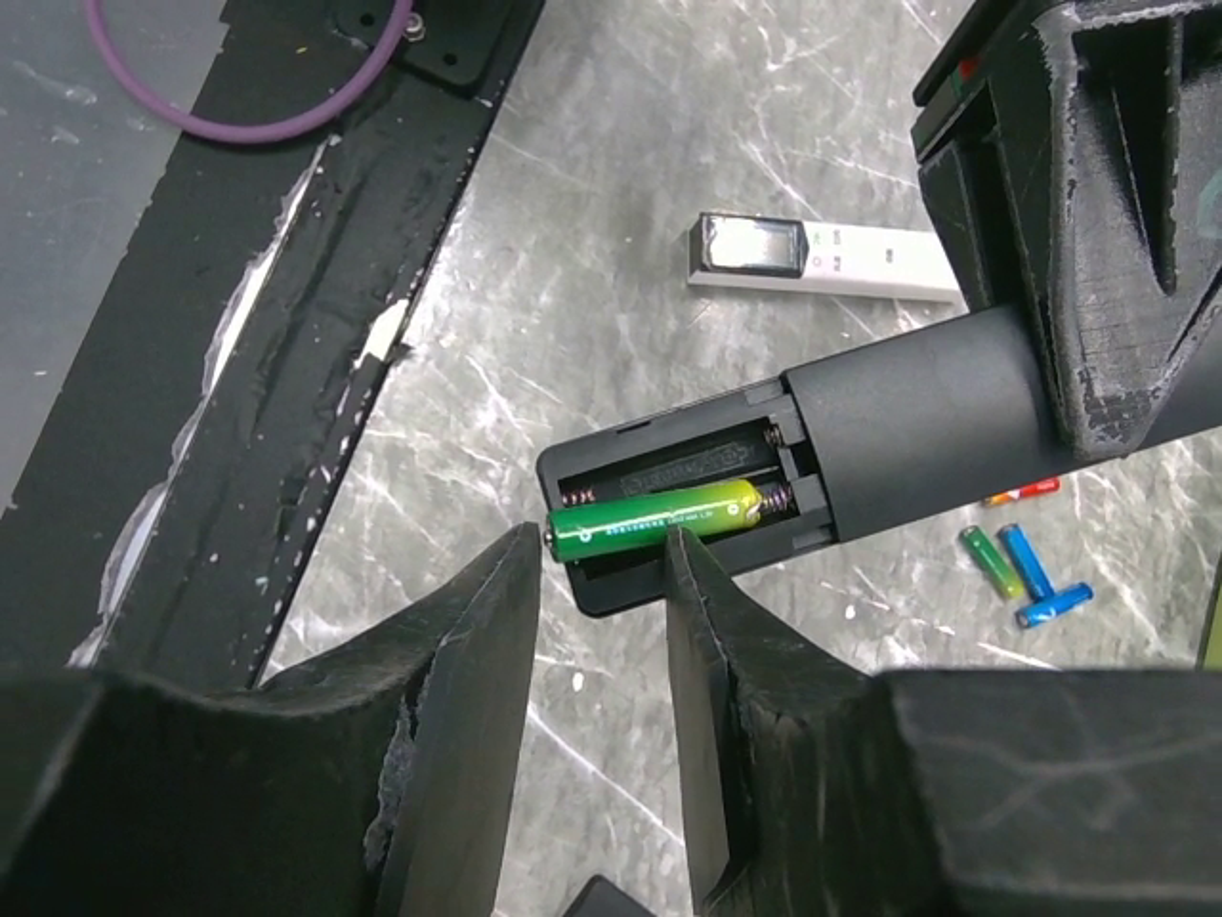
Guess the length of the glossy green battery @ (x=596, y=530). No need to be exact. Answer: around 2 inches
